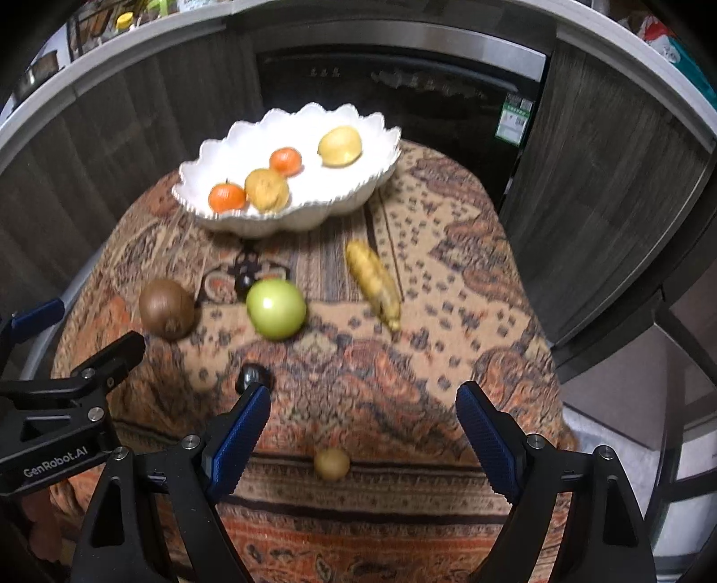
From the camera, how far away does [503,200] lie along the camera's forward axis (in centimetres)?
44.4

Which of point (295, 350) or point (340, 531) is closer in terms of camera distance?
point (340, 531)

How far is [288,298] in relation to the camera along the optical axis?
202mm

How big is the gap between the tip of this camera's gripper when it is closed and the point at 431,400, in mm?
88

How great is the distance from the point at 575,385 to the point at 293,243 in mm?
699

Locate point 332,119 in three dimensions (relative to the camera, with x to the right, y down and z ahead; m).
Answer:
(-0.046, -0.289, 0.350)

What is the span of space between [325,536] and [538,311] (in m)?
0.675

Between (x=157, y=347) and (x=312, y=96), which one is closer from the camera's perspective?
(x=157, y=347)

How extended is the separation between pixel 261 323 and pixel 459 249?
20.6cm

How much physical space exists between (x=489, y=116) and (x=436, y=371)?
40.7 centimetres

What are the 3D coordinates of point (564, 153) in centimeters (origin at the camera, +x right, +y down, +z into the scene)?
(32.3, -24.8, 29.9)

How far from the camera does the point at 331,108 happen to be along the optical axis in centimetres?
46.5

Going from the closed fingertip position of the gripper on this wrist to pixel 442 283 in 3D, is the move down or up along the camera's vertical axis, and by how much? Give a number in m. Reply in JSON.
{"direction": "up", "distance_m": 0.060}

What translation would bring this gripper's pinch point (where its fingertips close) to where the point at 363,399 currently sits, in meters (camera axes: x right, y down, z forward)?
(0.000, 0.030, 0.067)

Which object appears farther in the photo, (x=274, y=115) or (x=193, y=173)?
(x=274, y=115)

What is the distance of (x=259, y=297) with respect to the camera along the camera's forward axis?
19.9 centimetres

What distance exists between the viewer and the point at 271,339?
20.7 cm

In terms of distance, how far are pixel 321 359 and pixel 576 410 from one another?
2.647 feet

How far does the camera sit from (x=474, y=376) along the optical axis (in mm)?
202

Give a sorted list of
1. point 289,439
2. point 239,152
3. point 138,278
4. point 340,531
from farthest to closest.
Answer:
point 239,152 → point 138,278 → point 289,439 → point 340,531

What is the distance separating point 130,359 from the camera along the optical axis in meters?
0.104

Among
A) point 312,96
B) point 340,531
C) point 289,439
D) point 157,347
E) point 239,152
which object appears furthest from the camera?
point 312,96

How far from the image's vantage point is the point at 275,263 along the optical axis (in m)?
0.267

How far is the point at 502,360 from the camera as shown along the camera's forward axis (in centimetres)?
20.7

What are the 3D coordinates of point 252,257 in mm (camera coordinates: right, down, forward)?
(-115, -54, 273)

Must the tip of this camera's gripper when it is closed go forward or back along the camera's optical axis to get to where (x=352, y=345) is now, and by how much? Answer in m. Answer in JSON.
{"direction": "forward", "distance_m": 0.091}

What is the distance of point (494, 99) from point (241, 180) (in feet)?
1.323
